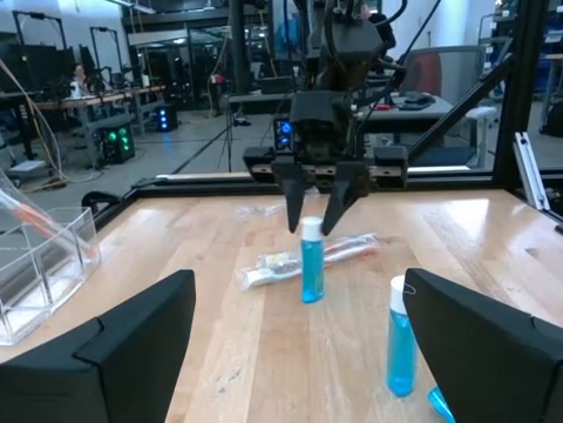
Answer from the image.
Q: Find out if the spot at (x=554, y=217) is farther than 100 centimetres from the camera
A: No
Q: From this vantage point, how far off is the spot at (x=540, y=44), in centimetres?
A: 66.2
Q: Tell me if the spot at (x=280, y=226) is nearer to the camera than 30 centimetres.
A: No
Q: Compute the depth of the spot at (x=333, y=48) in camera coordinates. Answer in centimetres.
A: 37.1
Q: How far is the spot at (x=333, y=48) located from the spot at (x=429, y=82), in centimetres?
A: 233.7
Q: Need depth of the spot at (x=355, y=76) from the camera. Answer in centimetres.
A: 38.9
